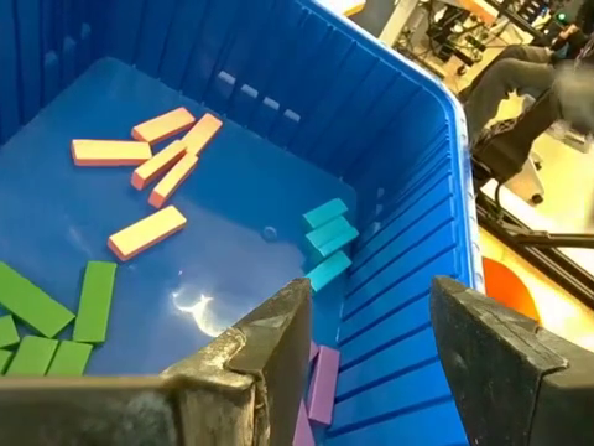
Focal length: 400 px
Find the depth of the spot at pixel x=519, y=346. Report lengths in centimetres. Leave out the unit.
6.3
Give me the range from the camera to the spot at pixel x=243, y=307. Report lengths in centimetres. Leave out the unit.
33.0
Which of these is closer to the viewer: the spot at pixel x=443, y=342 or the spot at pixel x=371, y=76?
spot at pixel x=443, y=342
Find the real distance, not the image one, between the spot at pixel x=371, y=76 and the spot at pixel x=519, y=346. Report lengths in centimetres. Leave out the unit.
36.0
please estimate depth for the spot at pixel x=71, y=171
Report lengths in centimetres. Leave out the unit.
33.2
